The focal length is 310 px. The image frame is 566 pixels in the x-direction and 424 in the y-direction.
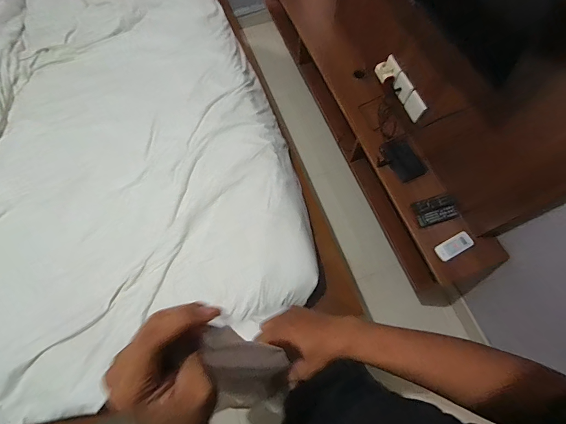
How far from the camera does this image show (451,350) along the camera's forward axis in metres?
0.391

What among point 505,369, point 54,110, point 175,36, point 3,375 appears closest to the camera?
point 505,369

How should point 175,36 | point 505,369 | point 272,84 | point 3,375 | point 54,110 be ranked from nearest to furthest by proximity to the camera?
point 505,369 → point 3,375 → point 54,110 → point 175,36 → point 272,84

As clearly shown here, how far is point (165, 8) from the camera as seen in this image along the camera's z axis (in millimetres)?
1462

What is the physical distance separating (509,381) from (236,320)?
2.265 feet

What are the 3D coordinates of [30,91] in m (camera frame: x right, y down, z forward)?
(-1.052, -0.503, 1.274)

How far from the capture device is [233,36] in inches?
59.62

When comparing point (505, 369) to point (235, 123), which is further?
point (235, 123)

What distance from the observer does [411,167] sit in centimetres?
122.7

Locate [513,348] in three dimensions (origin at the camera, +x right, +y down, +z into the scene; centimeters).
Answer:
(98.4, 58.3, 135.4)

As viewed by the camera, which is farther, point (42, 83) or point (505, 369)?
point (42, 83)

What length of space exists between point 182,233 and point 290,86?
1.281 m

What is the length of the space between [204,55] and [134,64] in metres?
0.298

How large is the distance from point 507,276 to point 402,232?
0.416m

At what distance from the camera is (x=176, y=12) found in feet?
4.811

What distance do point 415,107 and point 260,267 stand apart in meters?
0.860

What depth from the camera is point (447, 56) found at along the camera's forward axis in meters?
1.043

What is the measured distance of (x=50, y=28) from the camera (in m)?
1.447

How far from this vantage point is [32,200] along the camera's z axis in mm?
1102

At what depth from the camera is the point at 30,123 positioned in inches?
48.53

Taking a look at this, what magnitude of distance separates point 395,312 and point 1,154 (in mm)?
1898

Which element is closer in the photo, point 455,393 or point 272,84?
point 455,393

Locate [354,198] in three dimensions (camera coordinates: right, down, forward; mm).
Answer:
(400, -78, 1753)
